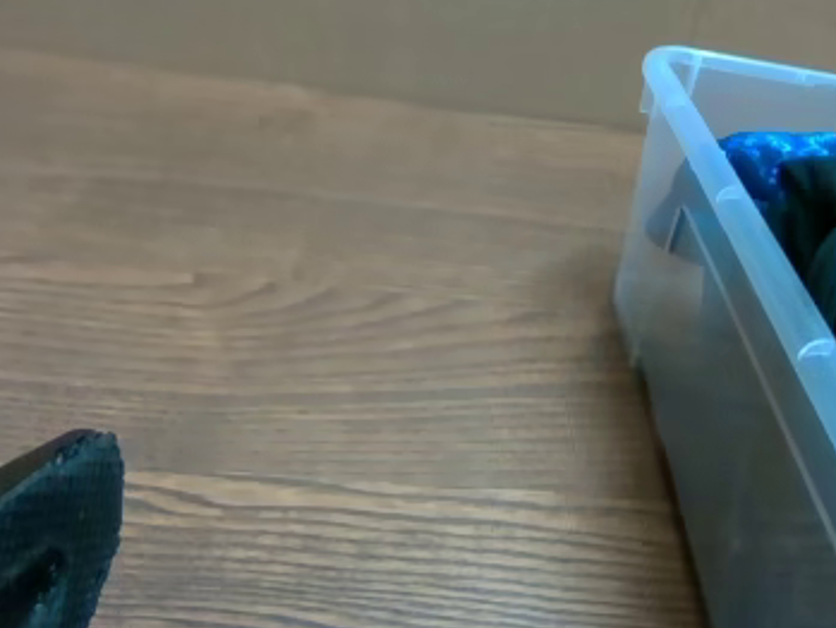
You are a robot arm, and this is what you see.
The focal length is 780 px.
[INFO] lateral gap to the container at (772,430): 3.2in right
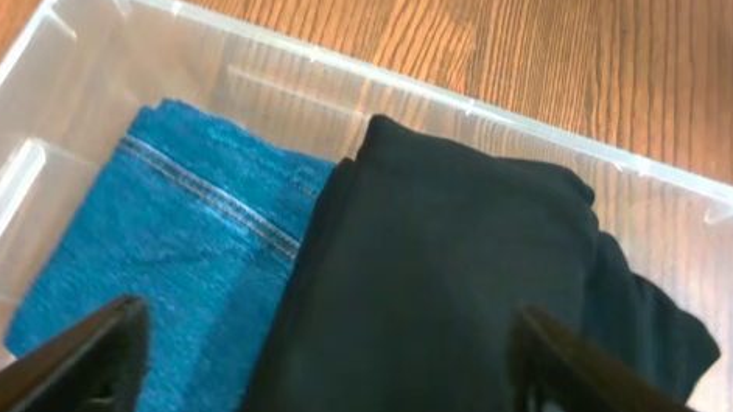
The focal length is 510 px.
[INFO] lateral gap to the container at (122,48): 4.9in left
